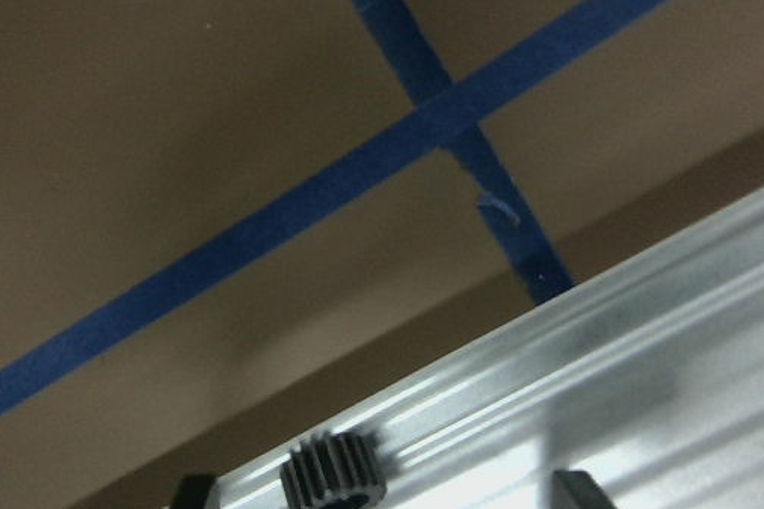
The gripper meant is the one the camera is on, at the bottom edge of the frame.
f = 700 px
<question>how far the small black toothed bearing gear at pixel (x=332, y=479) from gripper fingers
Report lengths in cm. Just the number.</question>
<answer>2.0</answer>
